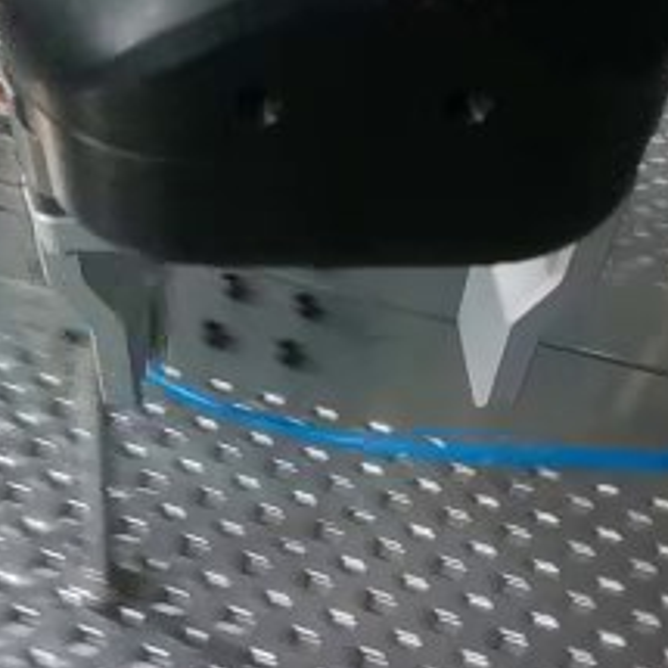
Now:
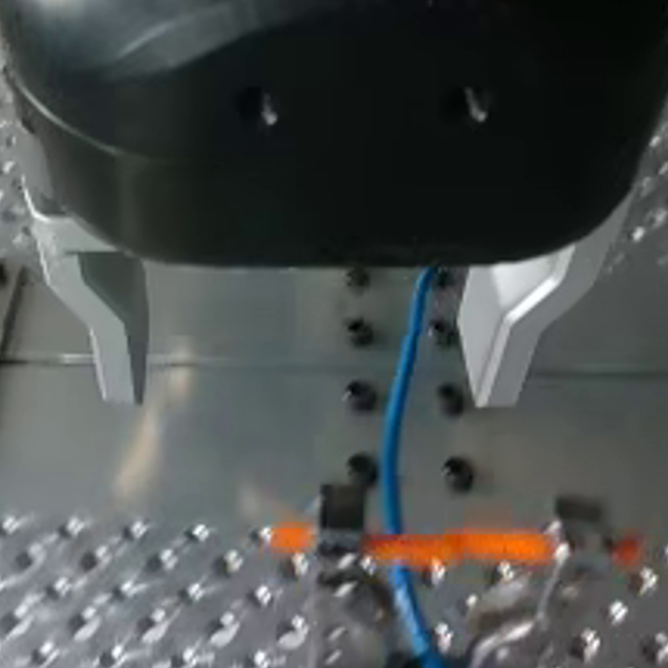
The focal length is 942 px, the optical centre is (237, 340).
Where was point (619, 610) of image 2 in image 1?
[366, 467]
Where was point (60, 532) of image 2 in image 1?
out of view
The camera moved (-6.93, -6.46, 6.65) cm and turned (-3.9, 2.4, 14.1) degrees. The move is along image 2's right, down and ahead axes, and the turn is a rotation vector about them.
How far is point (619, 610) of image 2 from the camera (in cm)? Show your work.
In image 1: (366, 467)
Lens distortion: small
Corrected for the turn = (366, 467) rotated by (3.9, -2.4, -14.1) degrees = (345, 372)
Parallax in x = 345 - 619 = -274 px
Pixels from centre = 345 - 237 = 108 px
Depth = (focal length * move right - pixels from centre * move ahead) / parallax = (942 * (-6.93) - 108 * 6.65) / (-274) = (-6528.06 - 718.2) / (-274) = -7246.26 / (-274) = 26.4 cm
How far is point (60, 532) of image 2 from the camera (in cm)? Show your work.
In image 1: out of view, so can't triangulate
Depth by eye ≈ 29.4 cm
